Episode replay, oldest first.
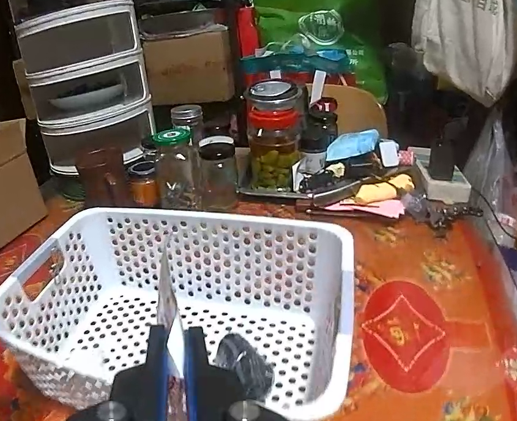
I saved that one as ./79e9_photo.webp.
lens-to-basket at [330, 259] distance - 14.1 in
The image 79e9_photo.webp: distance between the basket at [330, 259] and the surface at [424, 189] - 15.0 in
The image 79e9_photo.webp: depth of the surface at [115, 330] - 15.2 in
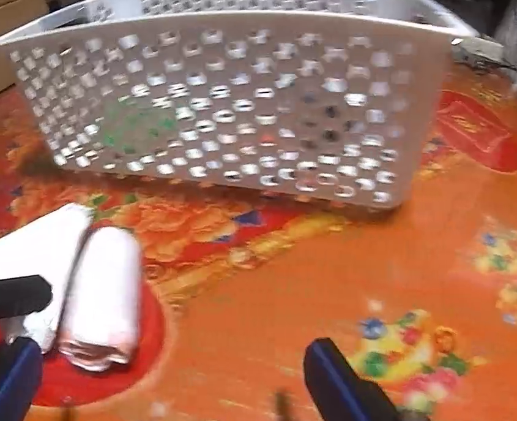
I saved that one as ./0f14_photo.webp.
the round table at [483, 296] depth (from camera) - 7.4 in
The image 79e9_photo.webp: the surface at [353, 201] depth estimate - 23.5 in
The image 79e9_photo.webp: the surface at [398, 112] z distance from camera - 42.1 in
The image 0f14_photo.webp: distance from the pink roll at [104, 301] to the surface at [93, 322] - 0.5 in
